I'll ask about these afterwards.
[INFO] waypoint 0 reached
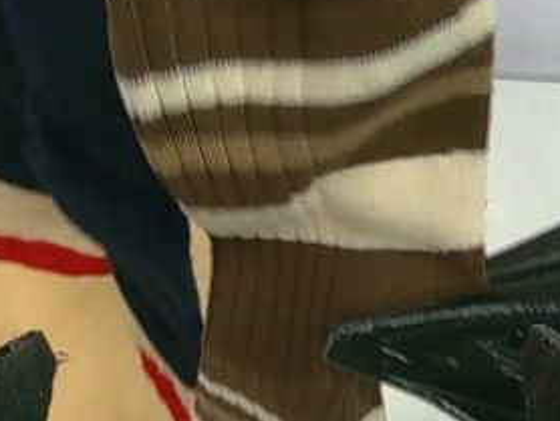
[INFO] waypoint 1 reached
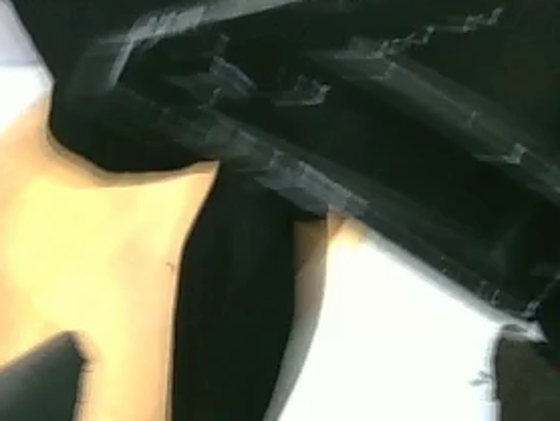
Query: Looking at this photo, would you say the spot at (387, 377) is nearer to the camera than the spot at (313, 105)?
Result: No.
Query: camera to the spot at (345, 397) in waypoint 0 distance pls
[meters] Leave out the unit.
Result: 0.214
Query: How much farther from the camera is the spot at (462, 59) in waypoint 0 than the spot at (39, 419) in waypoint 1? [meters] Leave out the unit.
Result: 0.032
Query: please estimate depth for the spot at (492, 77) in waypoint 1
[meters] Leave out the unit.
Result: 0.122
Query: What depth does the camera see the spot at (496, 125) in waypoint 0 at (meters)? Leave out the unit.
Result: 0.706
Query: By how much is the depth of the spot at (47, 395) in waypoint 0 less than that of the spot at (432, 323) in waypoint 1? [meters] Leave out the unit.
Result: 0.427
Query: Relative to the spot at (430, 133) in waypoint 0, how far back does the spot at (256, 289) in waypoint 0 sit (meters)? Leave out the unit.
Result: 0.032
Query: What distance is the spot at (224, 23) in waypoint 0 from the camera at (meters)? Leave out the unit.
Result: 0.155
